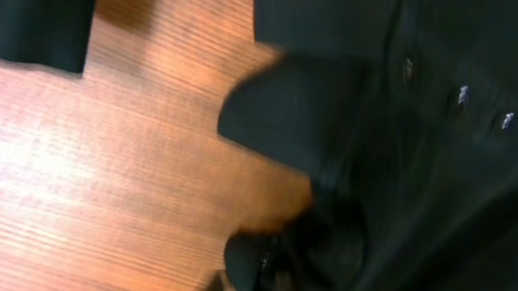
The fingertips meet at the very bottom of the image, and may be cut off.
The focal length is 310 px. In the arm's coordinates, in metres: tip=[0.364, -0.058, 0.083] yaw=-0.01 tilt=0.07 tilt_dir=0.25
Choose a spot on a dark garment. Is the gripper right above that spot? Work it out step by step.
Dark garment: pixel (28, 31)
Where the gripper would land: (243, 161)
Offset right in the picture ≈ -0.072 m
Offset up in the picture ≈ 0.069 m
Picture right, in the arm's axes = (cos(yaw), sin(yaw)) = (cos(-0.01), sin(-0.01)) = (1.000, -0.010)
Picture up, in the arm's axes = (-sin(yaw), cos(yaw)) = (0.010, 1.000)
Move = offset right * picture right + offset up * picture up = -0.072 * (1.000, -0.010) + 0.069 * (0.010, 1.000) = (-0.071, 0.070) m
New position = tip + move = (0.364, -0.058) + (-0.071, 0.070) = (0.293, 0.012) m
Length of the move = sqrt((-0.071)^2 + 0.070^2) = 0.100 m
Lined up (within 0.02 m)? 0.100 >= 0.02, so no
